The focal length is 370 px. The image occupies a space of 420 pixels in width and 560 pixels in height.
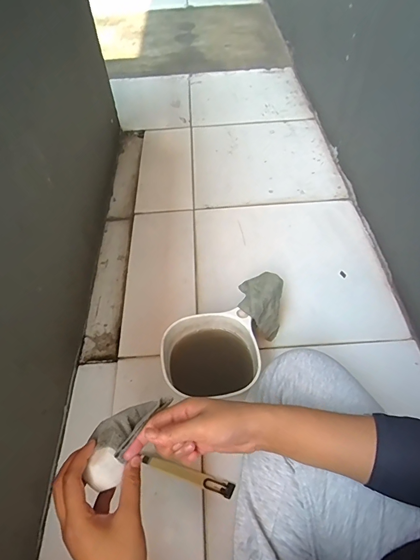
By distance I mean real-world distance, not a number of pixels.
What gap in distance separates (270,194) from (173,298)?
397 millimetres

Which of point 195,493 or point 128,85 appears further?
point 128,85

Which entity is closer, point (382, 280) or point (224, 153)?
point (382, 280)

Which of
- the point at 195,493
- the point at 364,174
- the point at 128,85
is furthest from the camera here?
the point at 128,85

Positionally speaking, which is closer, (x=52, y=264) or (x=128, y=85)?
(x=52, y=264)

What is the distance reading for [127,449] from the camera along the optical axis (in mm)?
368

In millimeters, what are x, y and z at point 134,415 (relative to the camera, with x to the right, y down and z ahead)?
(-83, 150, 407)

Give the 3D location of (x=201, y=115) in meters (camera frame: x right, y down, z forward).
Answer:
(-0.028, -0.537, 1.200)

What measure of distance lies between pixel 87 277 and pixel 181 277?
0.651ft

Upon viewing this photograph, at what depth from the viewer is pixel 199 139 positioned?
1.095 m

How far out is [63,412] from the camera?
61.4 centimetres

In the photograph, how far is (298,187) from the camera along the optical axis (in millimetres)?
952

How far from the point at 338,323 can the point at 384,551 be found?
404 mm

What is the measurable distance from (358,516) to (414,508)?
2.24 inches

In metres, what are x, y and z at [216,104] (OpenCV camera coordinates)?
(0.020, -0.577, 1.205)

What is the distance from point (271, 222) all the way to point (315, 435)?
579 mm

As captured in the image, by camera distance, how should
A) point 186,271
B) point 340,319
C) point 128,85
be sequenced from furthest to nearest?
point 128,85 > point 186,271 > point 340,319

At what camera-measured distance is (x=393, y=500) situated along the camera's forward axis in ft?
1.220

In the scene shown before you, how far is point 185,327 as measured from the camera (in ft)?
1.957

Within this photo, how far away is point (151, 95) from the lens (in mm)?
1320

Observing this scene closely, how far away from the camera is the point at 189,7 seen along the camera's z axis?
1.828 m

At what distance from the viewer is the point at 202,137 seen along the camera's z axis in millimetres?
1102

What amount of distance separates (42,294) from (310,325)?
1.596ft
